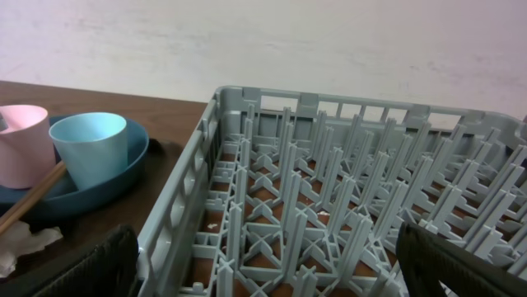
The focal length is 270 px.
Q1. Of two statements, 'the blue cup at 79,132 is left of the centre' and 'the blue cup at 79,132 is right of the centre', which is true, the first or the second?
A: the second
B: the first
A1. B

Q2. Dragging the blue plate at 67,202 to the left in the image: toward the centre or away from the centre?
A: away from the centre
B: toward the centre
A2. A

Q3. Which side of the gripper, from the camera's view, would a correct description put the pink cup at 26,143 on, left or right?
A: right
B: left
A3. B

Q4. If this photo were cut into a left photo and a right photo, which one, left or right, would the pink cup at 26,143 mostly be missing from?
A: left
B: right
A4. B

